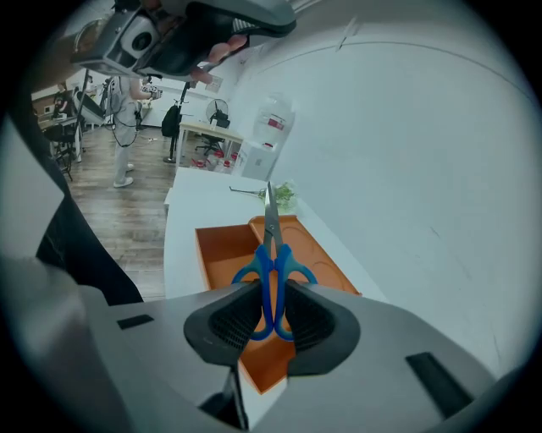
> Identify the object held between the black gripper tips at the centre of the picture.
It is a pair of scissors.
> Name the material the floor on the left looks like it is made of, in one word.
Wood
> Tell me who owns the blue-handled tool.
I can't tell from the photo who owns it.
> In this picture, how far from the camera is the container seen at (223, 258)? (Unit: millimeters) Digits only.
232
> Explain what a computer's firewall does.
A firewall monitors network traffic and blocks connections that break its security rules.
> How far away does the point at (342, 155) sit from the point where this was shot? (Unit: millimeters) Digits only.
687
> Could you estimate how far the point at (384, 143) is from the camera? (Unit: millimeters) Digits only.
486
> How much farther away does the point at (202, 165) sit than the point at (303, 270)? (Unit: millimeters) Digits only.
1022
